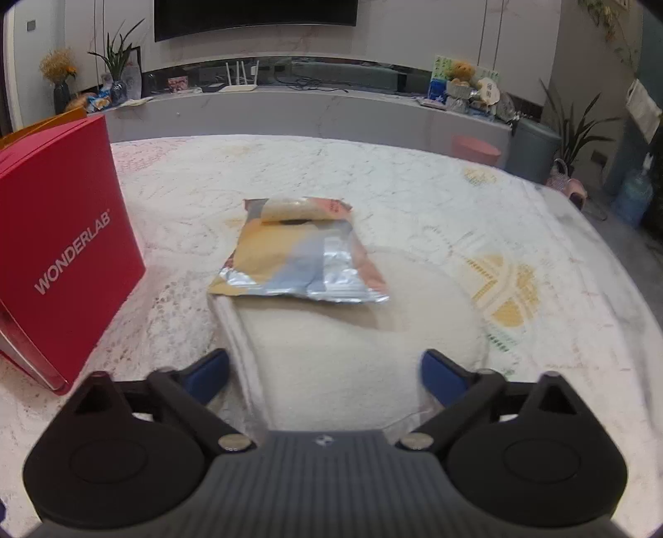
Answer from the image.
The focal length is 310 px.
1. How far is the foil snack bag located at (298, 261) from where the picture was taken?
15.3 cm
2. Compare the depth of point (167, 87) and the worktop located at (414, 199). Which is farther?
Point (167, 87)
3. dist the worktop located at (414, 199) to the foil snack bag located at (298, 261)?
18.5 cm
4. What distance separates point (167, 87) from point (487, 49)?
189.2 cm
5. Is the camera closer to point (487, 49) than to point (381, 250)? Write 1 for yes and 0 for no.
0
